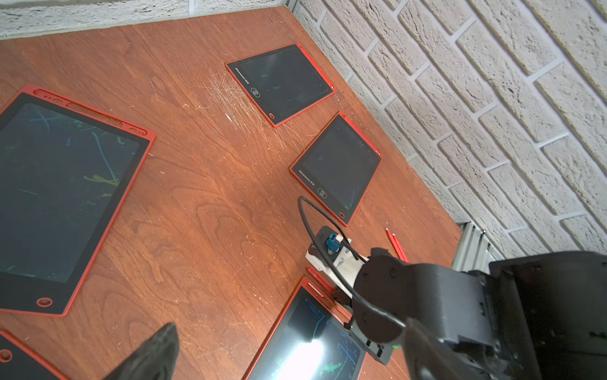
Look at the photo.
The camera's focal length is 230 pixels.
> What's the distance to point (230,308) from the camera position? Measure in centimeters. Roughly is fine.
It's about 28 cm away.
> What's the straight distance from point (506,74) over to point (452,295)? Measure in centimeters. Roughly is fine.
I'd say 48 cm.
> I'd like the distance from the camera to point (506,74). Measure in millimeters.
Around 440 mm.
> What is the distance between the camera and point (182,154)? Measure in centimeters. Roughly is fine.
32 cm.
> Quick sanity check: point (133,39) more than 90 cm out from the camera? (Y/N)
N
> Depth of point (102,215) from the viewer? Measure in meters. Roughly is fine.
Estimated at 0.25 m.
